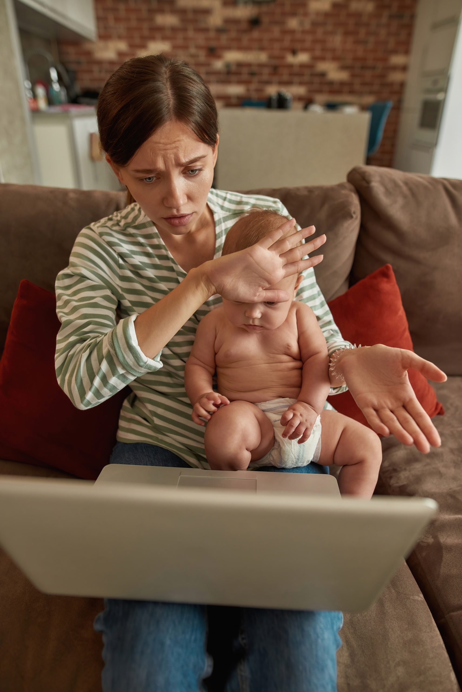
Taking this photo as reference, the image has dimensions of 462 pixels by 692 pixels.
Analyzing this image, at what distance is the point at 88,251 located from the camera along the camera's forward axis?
1.03m

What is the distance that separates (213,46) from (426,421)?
553 centimetres

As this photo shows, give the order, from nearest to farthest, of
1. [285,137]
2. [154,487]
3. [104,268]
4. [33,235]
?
[154,487] < [104,268] < [33,235] < [285,137]

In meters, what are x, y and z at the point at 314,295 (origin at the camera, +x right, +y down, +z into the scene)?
(0.21, -0.12, 1.15)

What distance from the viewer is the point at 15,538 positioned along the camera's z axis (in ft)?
1.77

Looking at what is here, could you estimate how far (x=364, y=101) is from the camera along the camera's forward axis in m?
5.40

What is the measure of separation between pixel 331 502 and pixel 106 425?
83cm

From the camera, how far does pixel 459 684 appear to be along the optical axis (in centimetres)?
80

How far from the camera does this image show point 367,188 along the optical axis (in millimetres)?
1464

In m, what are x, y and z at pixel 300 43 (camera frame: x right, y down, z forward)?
(0.76, -3.31, 5.09)

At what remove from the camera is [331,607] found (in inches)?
25.4

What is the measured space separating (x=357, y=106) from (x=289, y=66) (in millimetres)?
896

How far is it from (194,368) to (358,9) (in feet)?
18.1

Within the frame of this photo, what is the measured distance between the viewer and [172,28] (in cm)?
501

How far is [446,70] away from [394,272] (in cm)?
415

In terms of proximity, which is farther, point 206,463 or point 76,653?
point 206,463

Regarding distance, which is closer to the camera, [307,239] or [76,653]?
[76,653]

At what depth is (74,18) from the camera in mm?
4152

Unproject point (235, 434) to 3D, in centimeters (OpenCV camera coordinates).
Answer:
(1, 17, 87)

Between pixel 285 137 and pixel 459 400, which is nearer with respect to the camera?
pixel 459 400

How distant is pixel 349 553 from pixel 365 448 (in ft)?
1.43

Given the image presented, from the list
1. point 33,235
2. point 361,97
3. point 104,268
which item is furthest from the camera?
point 361,97

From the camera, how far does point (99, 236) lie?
1057mm
